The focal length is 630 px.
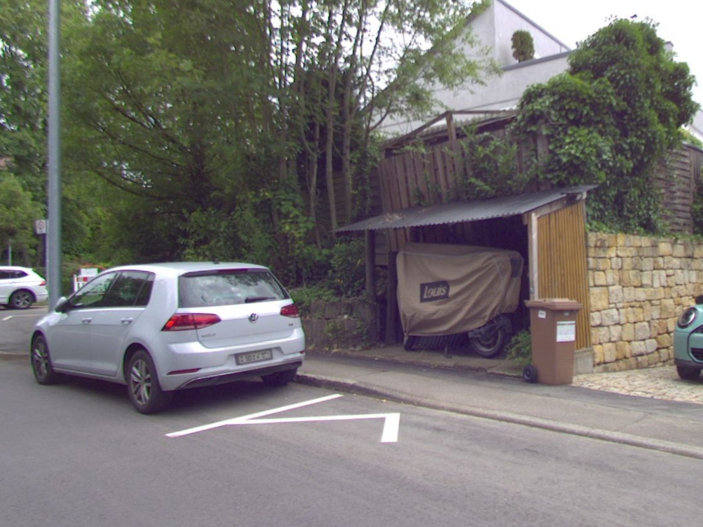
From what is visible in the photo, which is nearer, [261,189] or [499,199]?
[499,199]

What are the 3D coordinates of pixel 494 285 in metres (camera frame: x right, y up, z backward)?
(1.80, -0.27, -7.83)

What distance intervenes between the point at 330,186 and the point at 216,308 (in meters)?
5.50

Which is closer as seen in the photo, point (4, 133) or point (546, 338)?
point (546, 338)

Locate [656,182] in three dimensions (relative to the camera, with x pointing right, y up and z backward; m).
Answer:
(5.00, 1.29, -9.82)

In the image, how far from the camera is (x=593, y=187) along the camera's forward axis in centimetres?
844

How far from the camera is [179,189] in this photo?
15573mm

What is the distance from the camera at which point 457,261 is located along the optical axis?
821 cm

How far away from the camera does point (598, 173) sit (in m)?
8.82

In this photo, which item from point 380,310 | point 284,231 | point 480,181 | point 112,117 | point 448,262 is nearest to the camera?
point 448,262

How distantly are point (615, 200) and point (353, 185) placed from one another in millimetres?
4947

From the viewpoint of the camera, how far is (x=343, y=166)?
39.0ft

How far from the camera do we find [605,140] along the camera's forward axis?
27.6 feet

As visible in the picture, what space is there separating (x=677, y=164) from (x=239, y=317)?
8284 millimetres

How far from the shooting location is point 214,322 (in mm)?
6361

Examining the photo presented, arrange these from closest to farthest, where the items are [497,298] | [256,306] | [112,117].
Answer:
[256,306] → [497,298] → [112,117]

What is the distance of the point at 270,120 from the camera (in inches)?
483

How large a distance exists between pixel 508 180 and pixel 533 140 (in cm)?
69

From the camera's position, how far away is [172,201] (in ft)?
52.3

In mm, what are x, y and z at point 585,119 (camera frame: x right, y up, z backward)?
(3400, 2045, -8823)

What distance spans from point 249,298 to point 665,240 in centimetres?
660

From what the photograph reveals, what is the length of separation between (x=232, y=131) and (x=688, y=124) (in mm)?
9543

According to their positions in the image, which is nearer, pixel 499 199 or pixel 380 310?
pixel 499 199
